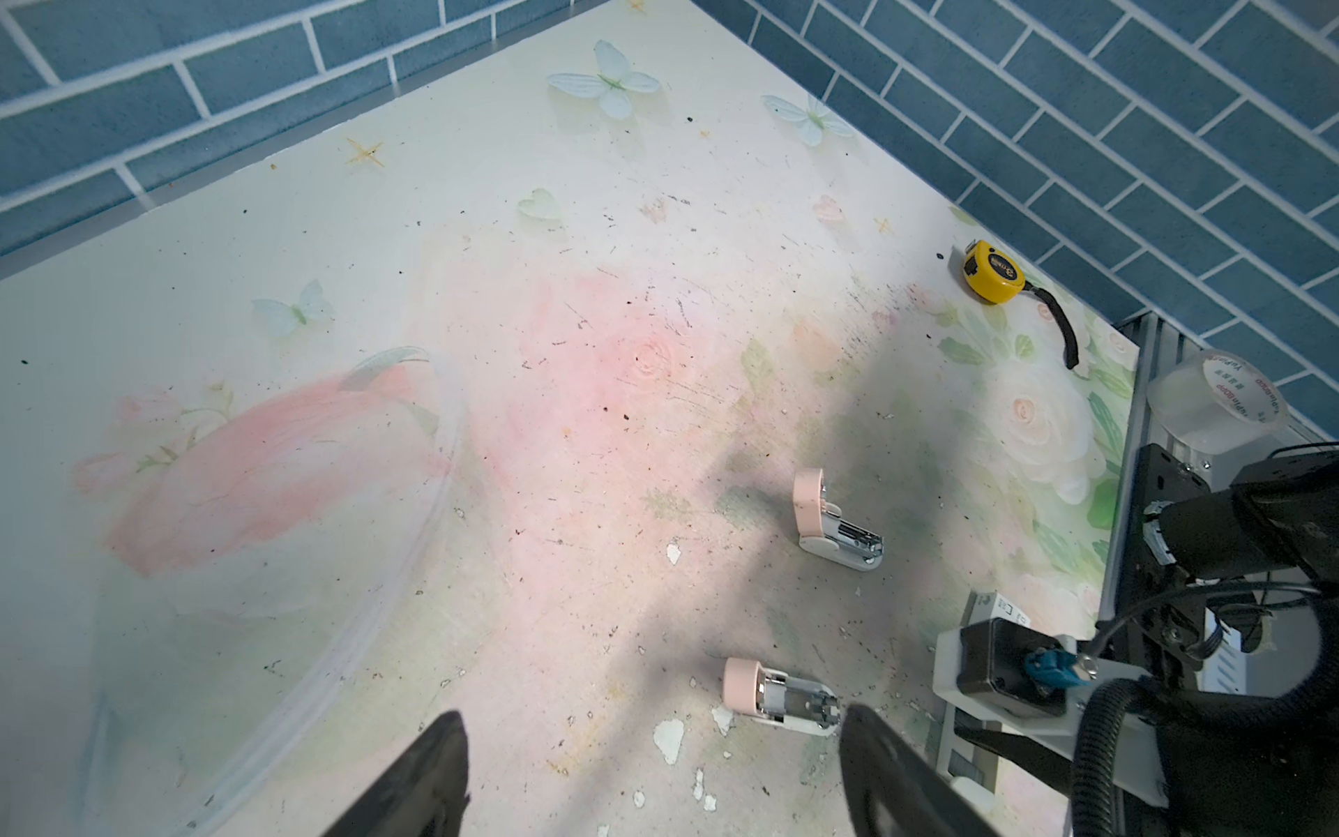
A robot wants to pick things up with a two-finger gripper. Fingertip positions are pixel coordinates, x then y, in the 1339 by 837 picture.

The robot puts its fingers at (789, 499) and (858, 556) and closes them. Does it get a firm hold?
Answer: No

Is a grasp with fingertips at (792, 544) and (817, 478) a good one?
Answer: Yes

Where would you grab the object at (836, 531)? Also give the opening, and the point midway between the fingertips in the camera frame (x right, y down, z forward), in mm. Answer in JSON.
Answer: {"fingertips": [[817, 566], [829, 487]], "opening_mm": 58, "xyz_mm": [122, 46, 333]}

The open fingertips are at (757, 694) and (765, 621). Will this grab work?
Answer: No

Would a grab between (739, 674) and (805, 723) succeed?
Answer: No

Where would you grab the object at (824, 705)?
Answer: [[768, 747], [776, 654]]

